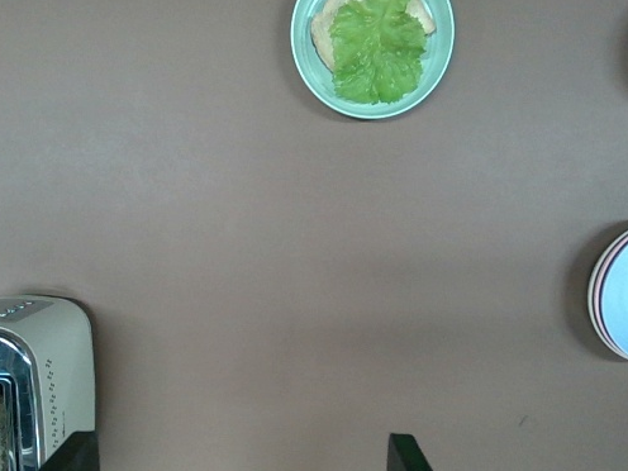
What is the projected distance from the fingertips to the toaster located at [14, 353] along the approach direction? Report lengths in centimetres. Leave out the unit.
32.7
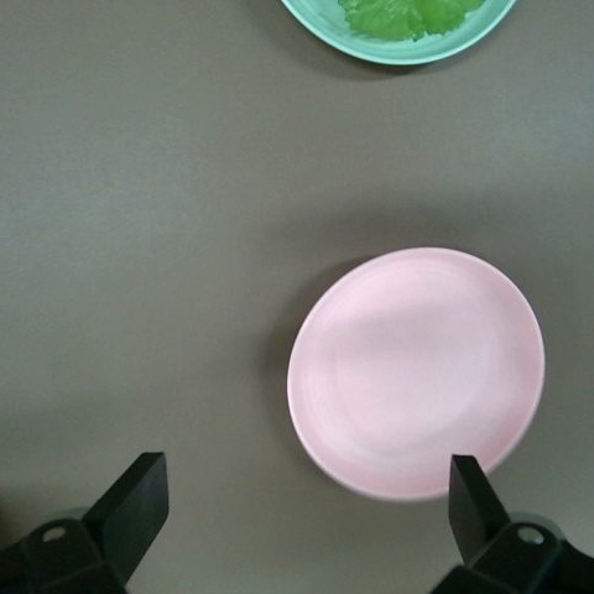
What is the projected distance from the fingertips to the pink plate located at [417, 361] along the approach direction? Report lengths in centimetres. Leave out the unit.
22.3
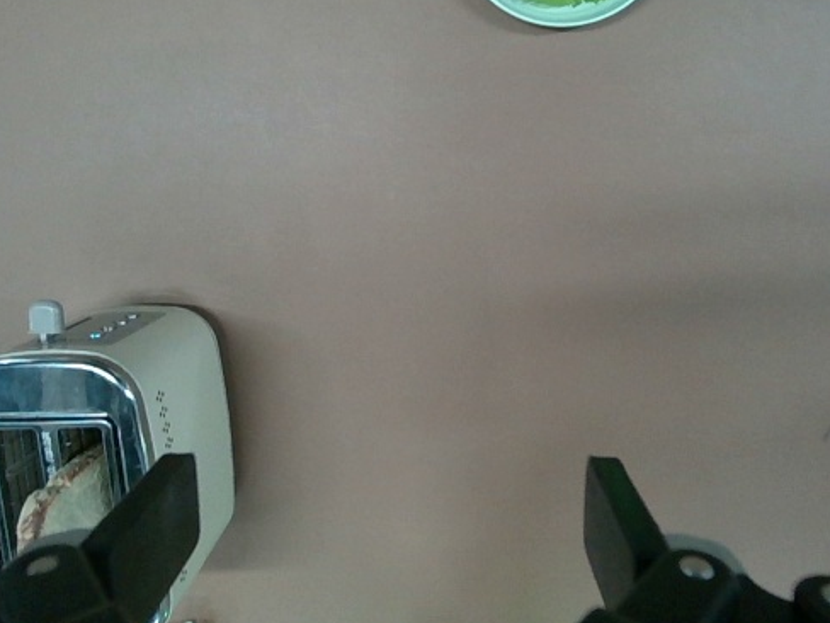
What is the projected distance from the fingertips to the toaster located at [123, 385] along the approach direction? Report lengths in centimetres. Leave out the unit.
32.9
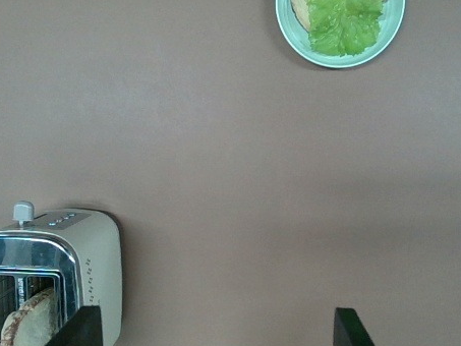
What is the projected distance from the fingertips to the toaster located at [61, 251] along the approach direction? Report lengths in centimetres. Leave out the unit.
34.2
